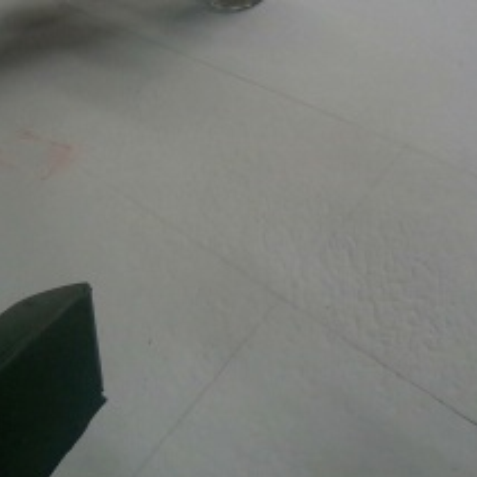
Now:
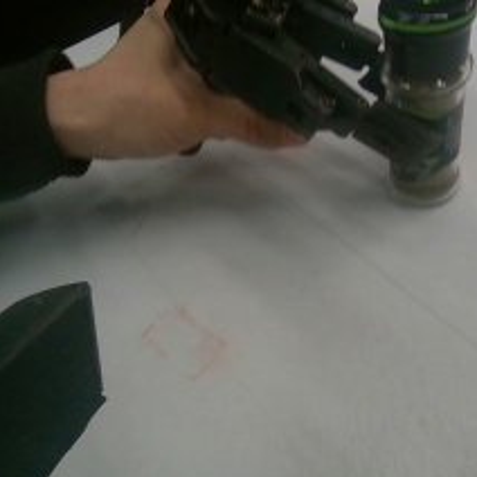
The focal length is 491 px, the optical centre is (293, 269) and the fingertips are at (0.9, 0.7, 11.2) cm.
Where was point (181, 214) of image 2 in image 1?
[16, 61]
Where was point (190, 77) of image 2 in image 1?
out of view
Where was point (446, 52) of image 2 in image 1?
out of view
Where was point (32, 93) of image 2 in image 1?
out of view
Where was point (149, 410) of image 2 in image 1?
[6, 212]
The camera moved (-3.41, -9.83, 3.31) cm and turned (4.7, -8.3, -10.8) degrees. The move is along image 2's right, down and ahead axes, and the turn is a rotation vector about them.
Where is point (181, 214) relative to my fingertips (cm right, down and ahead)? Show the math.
Same point in image 1: (16, 61)
Lens distortion: small
With the camera's turn undone = (16, 61) rotated by (-4.7, 8.3, 10.8) degrees = (145, 81)
Parallax in y = 81 - 214 = -133 px
Pixels from centre = 81 - 269 = -188 px
Depth = (focal length * move down - pixels from centre * move ahead) / parallax = (491 * (-9.83) - (-188) * 3.31) / (-133) = (-4826.53 - (-622.28)) / (-133) = -4204.25 / (-133) = 31.6 cm
Right of the camera = (x - centre x) * depth / focal length = (181 - 293) * 31.6 / 491 = -7.2 cm
Down from the camera = (y - centre y) * depth / focal length = (214 - 269) * 31.6 / 491 = -3.5 cm
Offset = (right, down, depth) - fingertips = (-7.2, -3.5, 31.6) - (0.9, 0.7, 11.2) = (-8.1, -4.2, 20.4) cm
Would closing now pinch that exact spot? no
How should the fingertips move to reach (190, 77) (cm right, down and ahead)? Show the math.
Same point in image 1: out of view, so can't triangulate
Estimated depth ~ 23.2 cm
Right of the camera = (x - centre x) * depth / focal length = (190 - 293) * 23.2 / 491 = -4.9 cm
Down from the camera = (y - centre y) * depth / focal length = (77 - 269) * 23.2 / 491 = -9.1 cm
Offset = (right, down, depth) - fingertips = (-4.9, -9.1, 23.2) - (0.9, 0.7, 11.2) = (-5.8, -9.8, 12.0) cm
Would closing now pinch that exact spot? no
